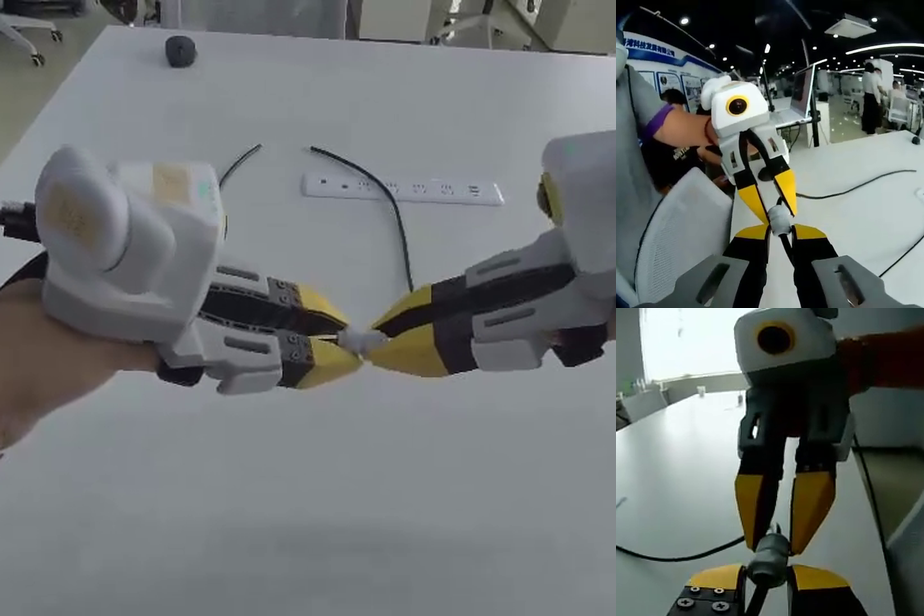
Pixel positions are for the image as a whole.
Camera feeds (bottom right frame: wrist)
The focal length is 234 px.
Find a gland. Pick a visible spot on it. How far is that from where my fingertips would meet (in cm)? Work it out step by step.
Where the fingertips would meet: pixel (772, 570), depth: about 11.6 cm
Gland: pixel (770, 560), depth: about 10.9 cm
Forward = object depth - fingertip depth = 10.9 - 11.6 = -0.7 cm
Right of the fingertips: about -0.2 cm
Down from the fingertips: about -0.9 cm
Total distance = sqrt(forward^2 + right^2 + down^2) = sqrt((-0.7)^2 + (-0.2)^2 + (-0.9)^2) = 1.2 cm
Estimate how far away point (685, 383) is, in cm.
266.9
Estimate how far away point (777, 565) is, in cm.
10.7
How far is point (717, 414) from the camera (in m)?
1.238
